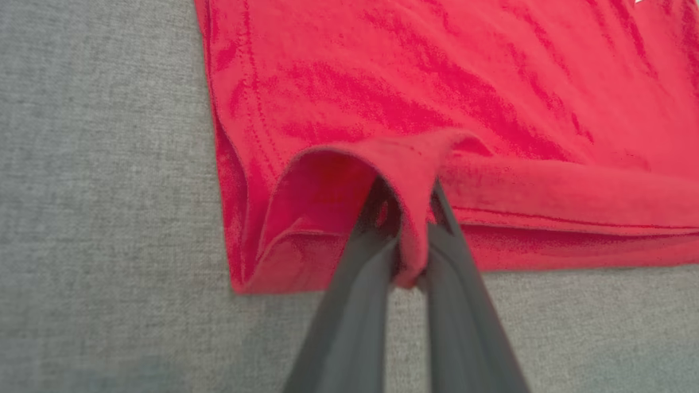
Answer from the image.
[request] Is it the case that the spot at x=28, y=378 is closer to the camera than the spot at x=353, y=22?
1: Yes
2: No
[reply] 1
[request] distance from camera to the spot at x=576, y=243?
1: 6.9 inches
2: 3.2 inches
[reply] 1
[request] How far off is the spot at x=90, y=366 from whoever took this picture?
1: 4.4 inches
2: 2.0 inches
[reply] 1
